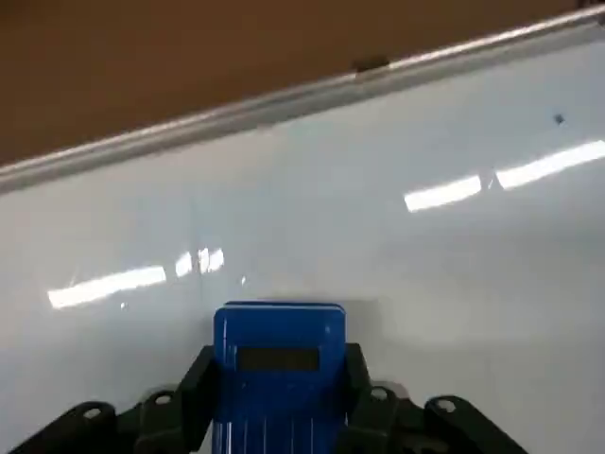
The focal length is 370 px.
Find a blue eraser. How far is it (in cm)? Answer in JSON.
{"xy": [279, 363], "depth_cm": 12.8}
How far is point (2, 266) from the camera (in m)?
0.203
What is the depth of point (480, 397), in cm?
16.7
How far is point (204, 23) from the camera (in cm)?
21.4
